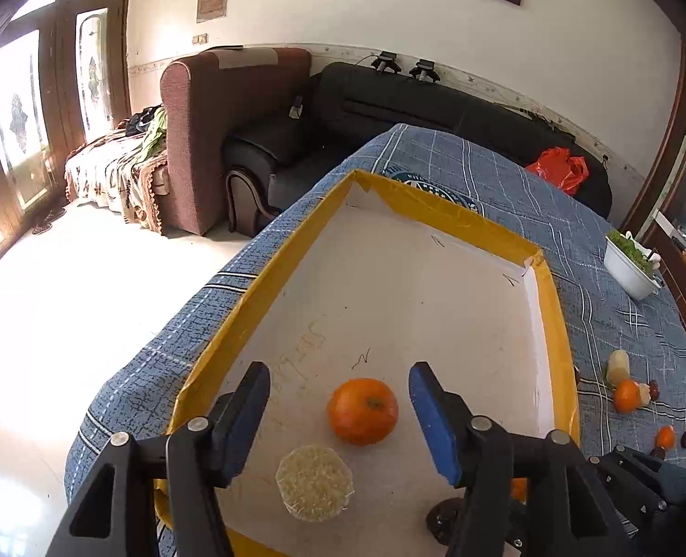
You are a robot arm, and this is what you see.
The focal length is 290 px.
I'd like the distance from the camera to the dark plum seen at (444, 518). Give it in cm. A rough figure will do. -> Roughly 10 cm.
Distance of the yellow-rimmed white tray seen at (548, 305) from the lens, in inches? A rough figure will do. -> Roughly 9 in.
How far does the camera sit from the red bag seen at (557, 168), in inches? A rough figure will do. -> Roughly 34 in.
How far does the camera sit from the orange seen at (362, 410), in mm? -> Roughly 131 mm.
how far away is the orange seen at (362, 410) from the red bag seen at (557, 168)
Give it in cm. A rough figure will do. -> Roughly 125 cm.
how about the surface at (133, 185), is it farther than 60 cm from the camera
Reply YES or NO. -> YES.
